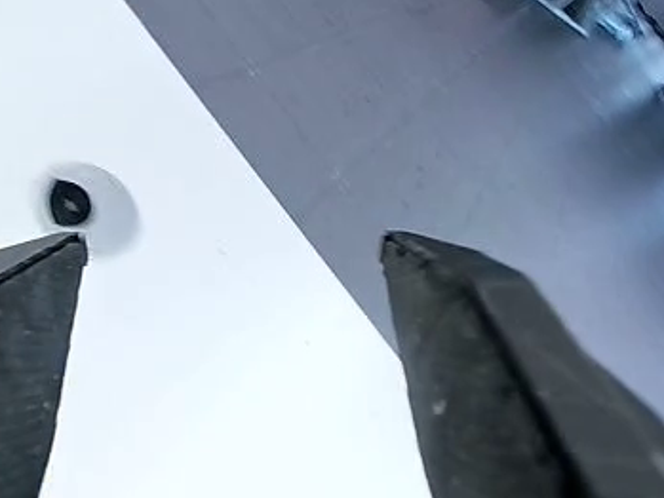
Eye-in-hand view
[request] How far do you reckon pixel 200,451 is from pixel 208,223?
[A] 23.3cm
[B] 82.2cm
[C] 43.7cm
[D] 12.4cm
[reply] [D] 12.4cm
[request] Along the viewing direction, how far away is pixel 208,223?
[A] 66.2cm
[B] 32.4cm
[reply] [B] 32.4cm
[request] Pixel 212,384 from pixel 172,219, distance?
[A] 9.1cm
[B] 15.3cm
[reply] [A] 9.1cm
